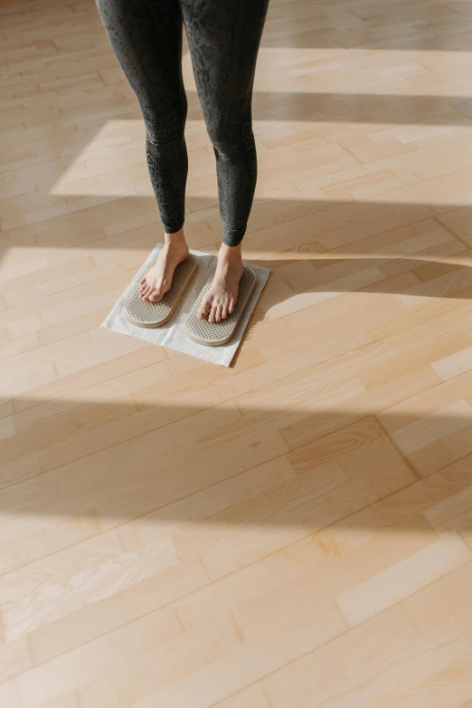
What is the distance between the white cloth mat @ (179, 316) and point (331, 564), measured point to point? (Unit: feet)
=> Roughly 2.5 feet
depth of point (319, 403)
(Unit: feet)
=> Roughly 5.4 feet
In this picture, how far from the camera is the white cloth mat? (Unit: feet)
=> Roughly 6.0 feet
